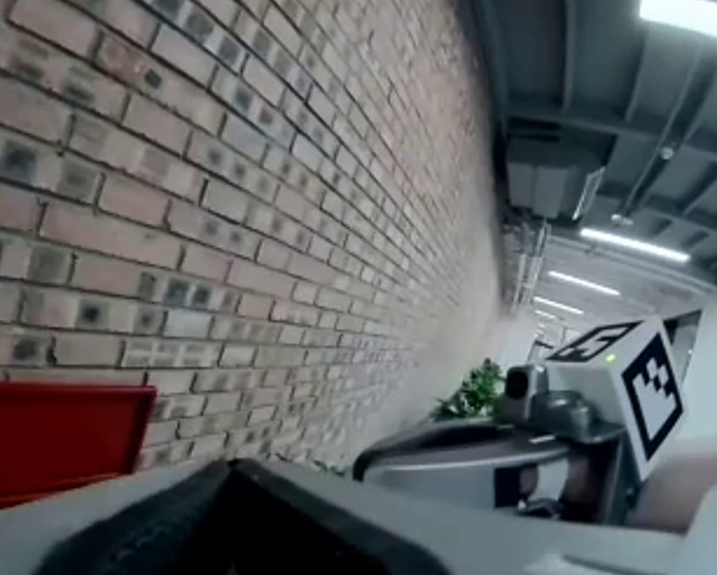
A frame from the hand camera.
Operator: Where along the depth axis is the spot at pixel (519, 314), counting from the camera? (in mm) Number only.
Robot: 7351
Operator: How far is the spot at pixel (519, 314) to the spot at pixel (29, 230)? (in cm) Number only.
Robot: 796.3
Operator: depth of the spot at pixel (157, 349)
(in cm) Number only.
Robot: 53.7
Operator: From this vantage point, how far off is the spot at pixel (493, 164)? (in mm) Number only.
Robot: 3247
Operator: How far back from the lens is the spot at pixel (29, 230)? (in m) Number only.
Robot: 0.301
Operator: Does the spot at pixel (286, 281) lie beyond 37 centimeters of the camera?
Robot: Yes.
